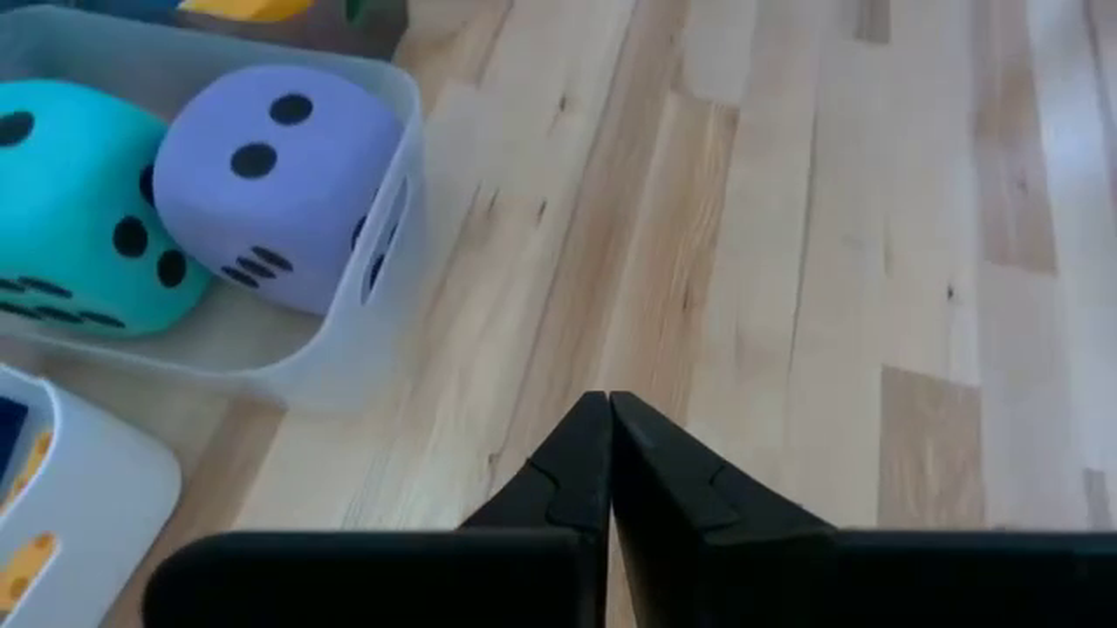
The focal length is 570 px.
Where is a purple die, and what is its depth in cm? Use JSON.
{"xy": [280, 175], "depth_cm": 20.7}
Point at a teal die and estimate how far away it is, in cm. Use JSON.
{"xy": [79, 208], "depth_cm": 20.4}
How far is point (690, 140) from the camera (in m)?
0.326
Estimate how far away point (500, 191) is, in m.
0.310
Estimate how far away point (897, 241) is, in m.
0.300
